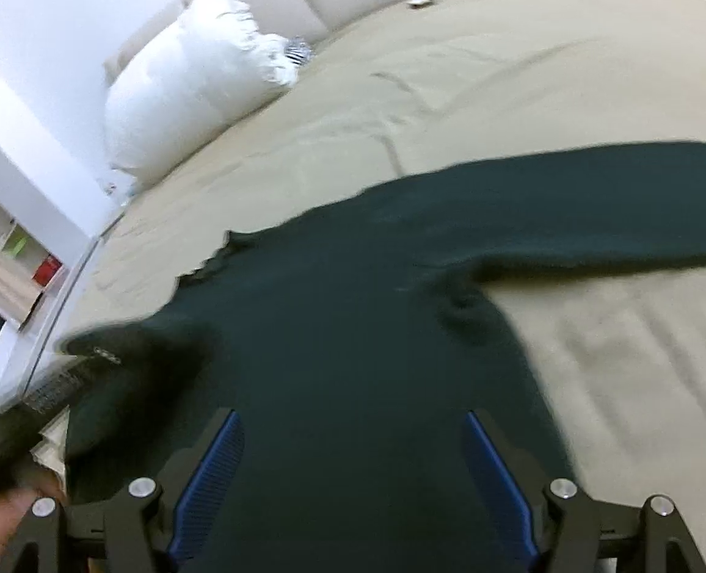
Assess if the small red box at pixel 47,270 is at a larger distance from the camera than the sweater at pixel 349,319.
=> yes
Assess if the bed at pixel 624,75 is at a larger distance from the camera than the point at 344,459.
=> yes
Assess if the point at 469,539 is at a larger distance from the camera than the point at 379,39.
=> no
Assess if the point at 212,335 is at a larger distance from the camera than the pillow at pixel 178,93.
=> no
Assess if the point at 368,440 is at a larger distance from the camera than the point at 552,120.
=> no
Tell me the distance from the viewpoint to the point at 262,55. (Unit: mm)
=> 968
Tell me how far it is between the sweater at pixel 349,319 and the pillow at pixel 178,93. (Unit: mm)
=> 1061
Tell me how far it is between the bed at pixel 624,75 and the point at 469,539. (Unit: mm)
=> 459
